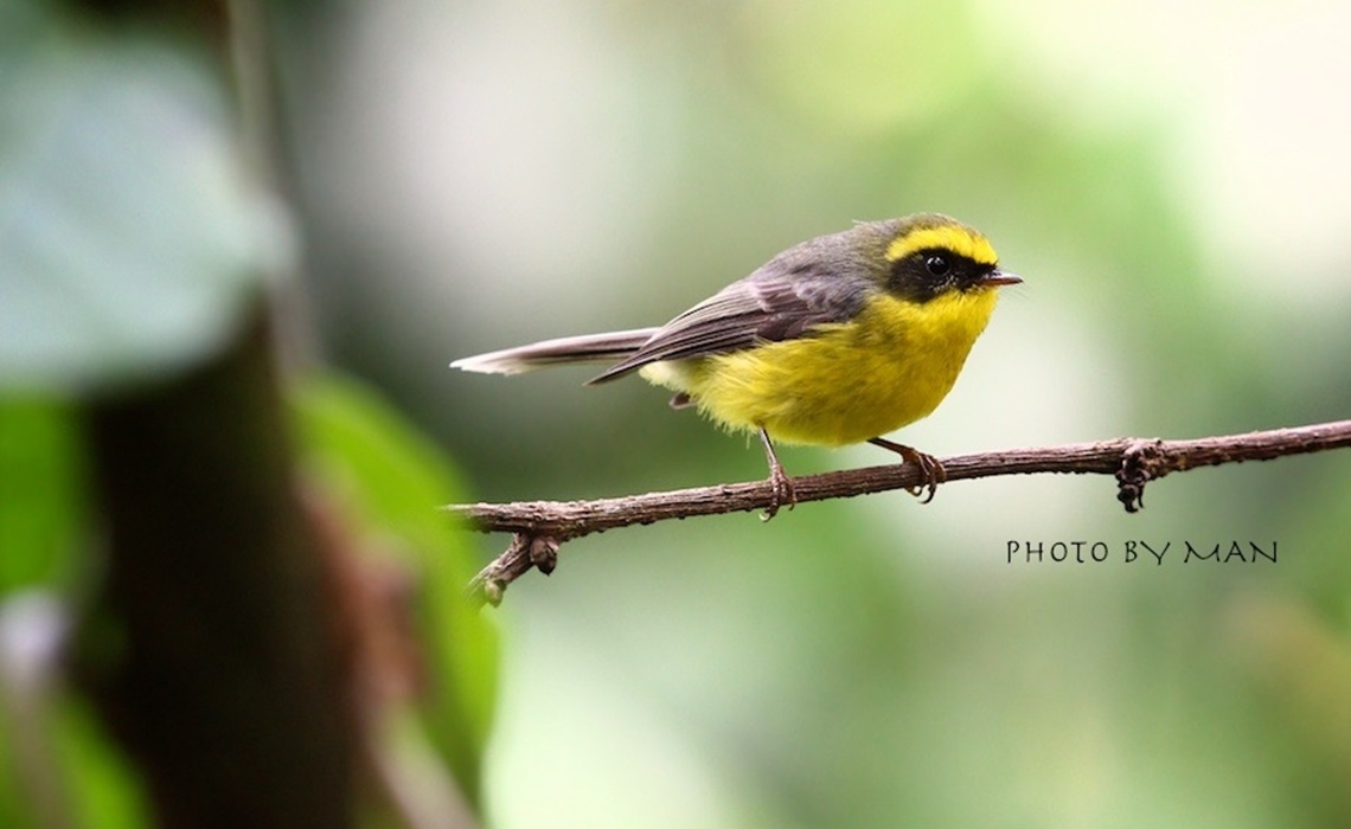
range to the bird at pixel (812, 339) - 44.2 cm
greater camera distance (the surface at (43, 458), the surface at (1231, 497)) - the surface at (1231, 497)
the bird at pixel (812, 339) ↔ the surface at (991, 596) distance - 8.2 cm
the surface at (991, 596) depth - 49.0 cm
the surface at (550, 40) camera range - 48.3 cm
